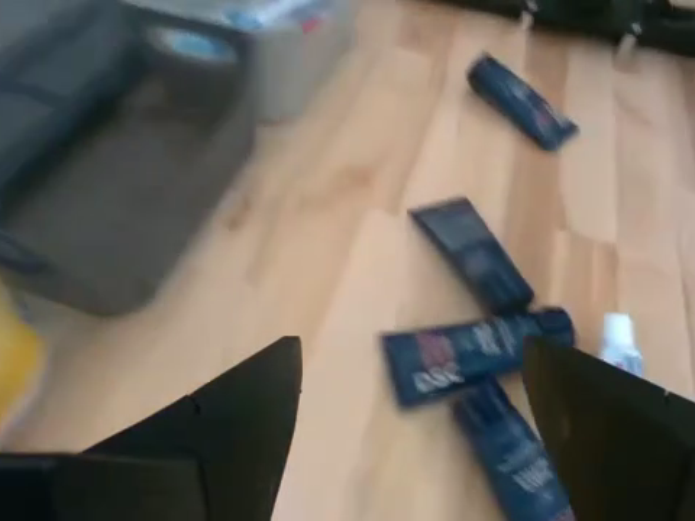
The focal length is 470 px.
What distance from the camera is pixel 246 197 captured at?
0.337 meters

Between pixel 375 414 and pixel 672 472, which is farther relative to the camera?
pixel 375 414

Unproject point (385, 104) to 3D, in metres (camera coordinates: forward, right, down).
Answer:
(0.406, 0.034, -0.135)

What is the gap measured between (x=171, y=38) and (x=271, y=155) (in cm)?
10.6

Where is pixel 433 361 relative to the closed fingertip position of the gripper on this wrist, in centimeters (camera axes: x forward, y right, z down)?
(14.6, 3.1, 3.5)

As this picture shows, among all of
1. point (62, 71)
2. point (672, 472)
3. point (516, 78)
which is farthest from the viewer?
point (516, 78)

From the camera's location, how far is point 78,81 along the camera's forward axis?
1.164ft

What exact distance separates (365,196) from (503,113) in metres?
0.158

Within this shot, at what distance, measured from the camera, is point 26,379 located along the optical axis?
236 mm

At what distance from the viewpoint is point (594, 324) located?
28.2cm

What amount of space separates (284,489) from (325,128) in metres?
0.270

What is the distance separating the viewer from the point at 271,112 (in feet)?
1.237

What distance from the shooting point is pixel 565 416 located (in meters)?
0.085

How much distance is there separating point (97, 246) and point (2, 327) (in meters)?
0.098

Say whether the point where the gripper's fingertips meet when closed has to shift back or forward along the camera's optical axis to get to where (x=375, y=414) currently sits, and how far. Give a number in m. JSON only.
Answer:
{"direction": "forward", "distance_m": 0.139}

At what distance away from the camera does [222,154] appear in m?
0.314

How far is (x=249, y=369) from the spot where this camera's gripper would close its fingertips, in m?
0.042

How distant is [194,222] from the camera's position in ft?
1.005

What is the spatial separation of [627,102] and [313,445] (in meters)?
0.411

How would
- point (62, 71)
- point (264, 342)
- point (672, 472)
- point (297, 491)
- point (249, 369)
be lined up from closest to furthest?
point (672, 472) < point (249, 369) < point (297, 491) < point (264, 342) < point (62, 71)

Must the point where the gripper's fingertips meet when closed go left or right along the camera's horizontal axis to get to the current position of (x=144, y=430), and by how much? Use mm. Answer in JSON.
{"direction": "left", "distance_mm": 44}

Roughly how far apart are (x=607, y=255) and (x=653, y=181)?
99 mm

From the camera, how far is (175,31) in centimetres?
33.7

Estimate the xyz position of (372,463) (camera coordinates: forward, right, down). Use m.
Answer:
(0.232, 0.013, 0.102)

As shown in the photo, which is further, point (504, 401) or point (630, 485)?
point (504, 401)

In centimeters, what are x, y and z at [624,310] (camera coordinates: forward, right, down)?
(28.8, 17.7, 3.2)

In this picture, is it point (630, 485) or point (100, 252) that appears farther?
point (100, 252)
